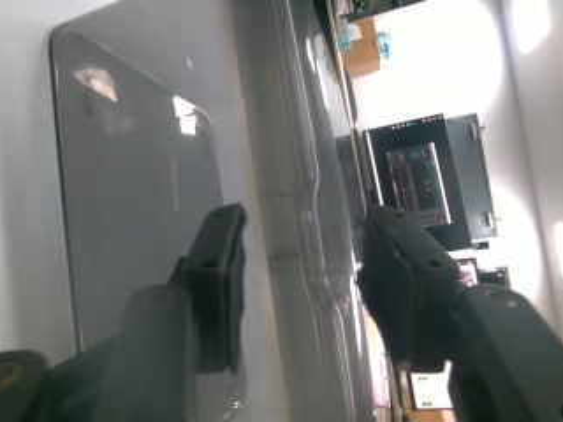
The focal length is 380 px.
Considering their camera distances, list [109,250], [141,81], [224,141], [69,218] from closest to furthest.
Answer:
[69,218] < [109,250] < [141,81] < [224,141]

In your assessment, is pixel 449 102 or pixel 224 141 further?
pixel 449 102

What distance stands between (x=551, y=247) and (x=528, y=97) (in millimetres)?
1427

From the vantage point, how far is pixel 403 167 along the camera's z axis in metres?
1.719

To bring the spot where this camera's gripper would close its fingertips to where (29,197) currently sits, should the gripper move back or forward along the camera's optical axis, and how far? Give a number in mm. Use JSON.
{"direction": "forward", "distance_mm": 25}

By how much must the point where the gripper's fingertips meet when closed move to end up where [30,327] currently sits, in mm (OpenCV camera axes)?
(-93, 34, 17)

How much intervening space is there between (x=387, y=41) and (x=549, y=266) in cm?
275.1

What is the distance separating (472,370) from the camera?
5.9cm

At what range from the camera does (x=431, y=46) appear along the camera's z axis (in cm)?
391.0

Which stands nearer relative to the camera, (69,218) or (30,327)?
(30,327)

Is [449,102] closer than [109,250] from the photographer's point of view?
No

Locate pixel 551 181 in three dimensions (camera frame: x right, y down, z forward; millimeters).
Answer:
(2440, -263, 3492)

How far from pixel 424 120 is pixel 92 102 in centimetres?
172.6

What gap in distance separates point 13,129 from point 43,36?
0.158 ft

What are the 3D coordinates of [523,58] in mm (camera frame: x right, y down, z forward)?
(2263, -1426, 3605)

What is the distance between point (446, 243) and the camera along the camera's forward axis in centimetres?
164.8

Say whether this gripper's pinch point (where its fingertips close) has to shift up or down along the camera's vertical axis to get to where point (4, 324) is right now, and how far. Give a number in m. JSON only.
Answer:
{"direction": "down", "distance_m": 0.030}

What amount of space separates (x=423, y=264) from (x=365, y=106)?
4225mm

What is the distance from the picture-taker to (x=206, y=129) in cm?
30.1

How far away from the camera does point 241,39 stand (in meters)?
0.113

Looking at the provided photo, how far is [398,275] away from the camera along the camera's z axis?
77mm

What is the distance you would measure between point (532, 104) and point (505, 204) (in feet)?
3.156

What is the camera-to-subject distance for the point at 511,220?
3.797m

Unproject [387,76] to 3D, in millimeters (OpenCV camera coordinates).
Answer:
(1109, -1407, 4006)

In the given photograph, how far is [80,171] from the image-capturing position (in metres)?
0.161

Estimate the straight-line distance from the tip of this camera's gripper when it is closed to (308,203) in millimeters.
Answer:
15

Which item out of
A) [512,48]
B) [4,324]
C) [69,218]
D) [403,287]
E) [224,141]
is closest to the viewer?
[403,287]
